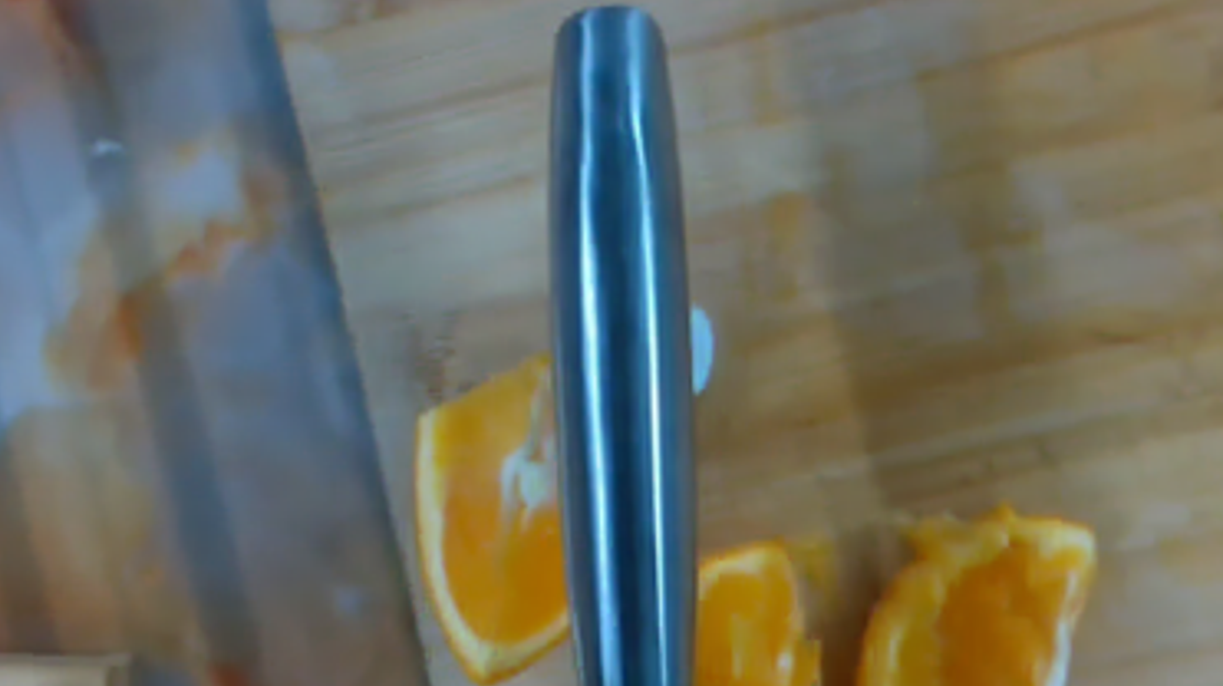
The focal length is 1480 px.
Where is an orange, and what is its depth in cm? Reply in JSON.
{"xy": [964, 651], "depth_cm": 28.4}
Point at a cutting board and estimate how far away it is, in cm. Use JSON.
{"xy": [1178, 24], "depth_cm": 31.2}
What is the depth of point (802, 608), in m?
0.306
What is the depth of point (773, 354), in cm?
31.0
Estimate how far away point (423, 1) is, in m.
0.312
